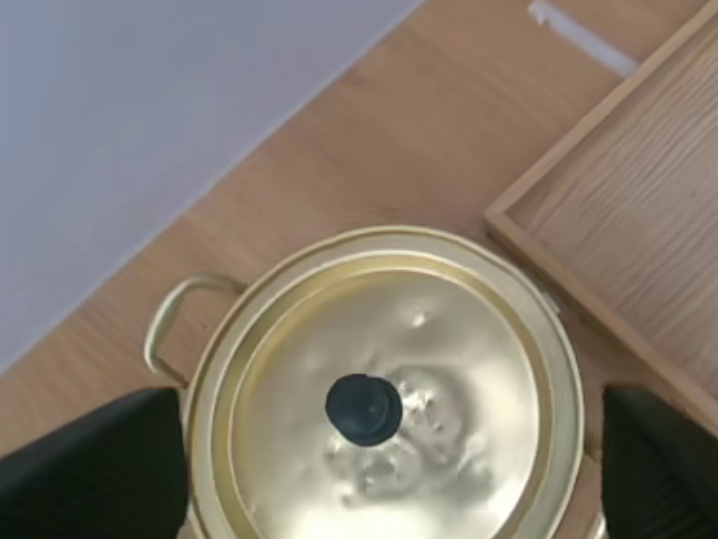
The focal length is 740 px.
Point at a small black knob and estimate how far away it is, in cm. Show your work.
Pixel: (363, 403)
Edges: (325, 409), (401, 409)
Apparent span = 401 - 325 = 76 px
Actual span ~ 3.1 cm
Depth = focal length * actual span / apparent span = 740 * 3.1 / 76 = 30.2 cm
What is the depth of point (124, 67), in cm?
35.2
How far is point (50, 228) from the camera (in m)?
0.38
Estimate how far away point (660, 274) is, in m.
0.37
